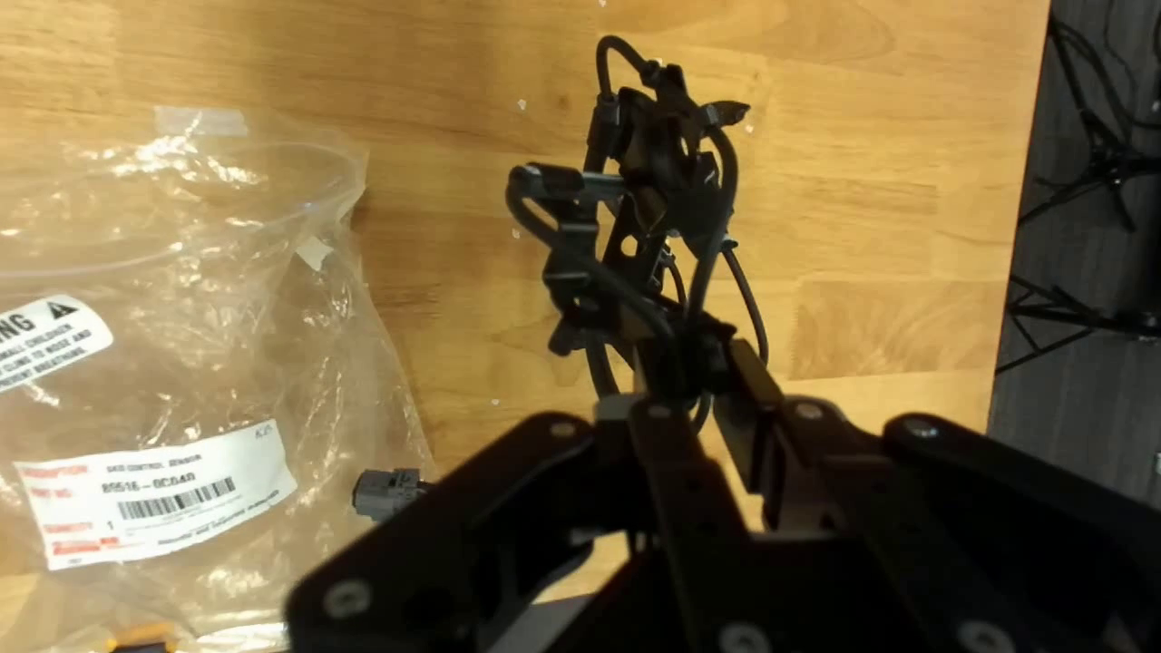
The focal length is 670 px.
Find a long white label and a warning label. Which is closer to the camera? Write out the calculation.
Long white label: pixel (160, 495), depth ≈ 27.8 cm
Warning label: pixel (49, 342), depth ≈ 24.0 cm
Compare the depths: 24.0 < 27.8
Closer to the camera: warning label
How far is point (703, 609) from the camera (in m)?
0.071
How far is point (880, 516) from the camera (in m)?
0.091
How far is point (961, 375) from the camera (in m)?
0.578
